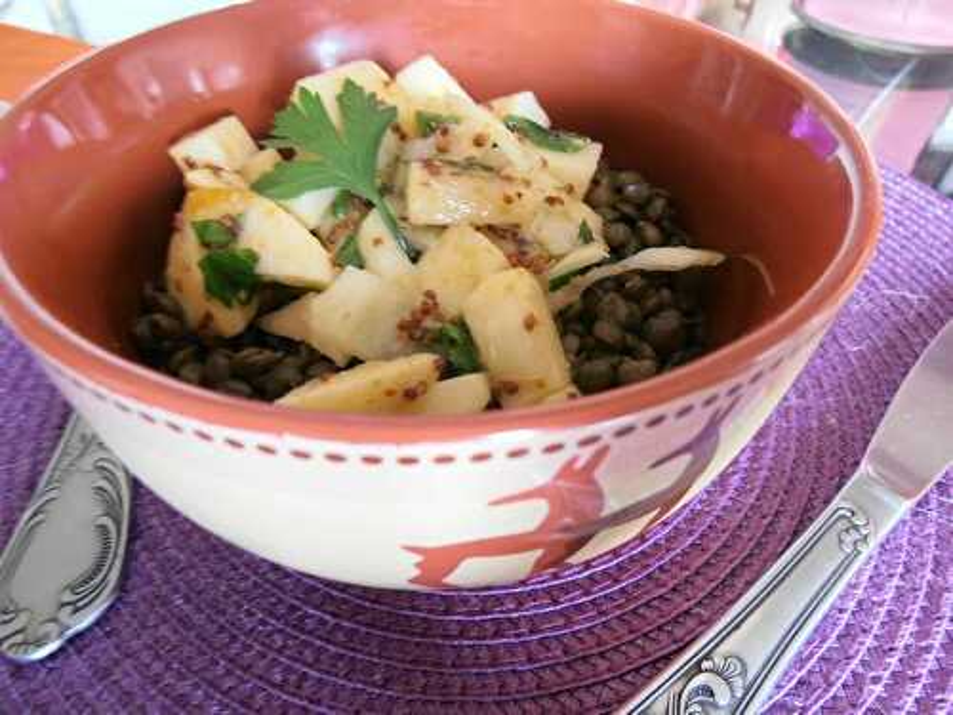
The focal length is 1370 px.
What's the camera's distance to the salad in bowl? Approx. 10.8 inches.
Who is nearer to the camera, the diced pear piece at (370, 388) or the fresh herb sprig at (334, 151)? The diced pear piece.
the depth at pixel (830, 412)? Approx. 11.2 inches.
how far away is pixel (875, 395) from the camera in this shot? Approx. 11.3 inches.
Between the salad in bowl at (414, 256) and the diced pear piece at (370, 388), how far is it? Approx. 2.1 inches.
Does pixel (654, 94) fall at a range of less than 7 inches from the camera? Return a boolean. False
